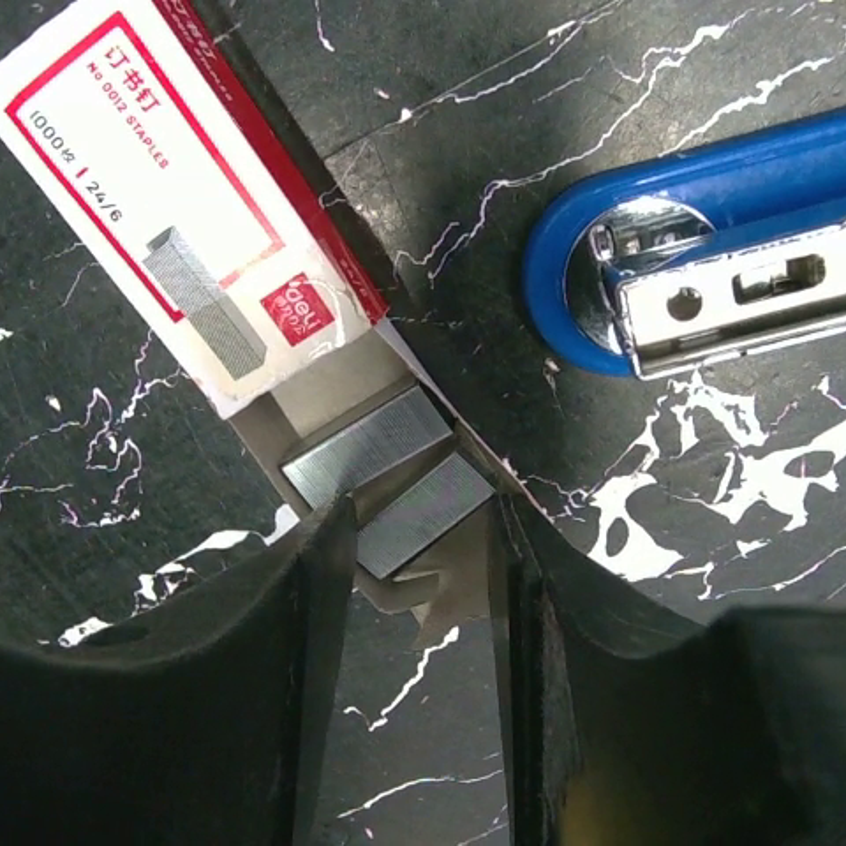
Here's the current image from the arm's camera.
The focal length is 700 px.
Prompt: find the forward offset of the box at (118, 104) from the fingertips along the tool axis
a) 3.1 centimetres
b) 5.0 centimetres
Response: a) 3.1 centimetres

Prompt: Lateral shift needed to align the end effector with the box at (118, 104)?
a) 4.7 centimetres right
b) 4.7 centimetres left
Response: b) 4.7 centimetres left

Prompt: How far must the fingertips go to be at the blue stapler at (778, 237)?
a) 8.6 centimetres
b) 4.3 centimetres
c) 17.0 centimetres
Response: a) 8.6 centimetres

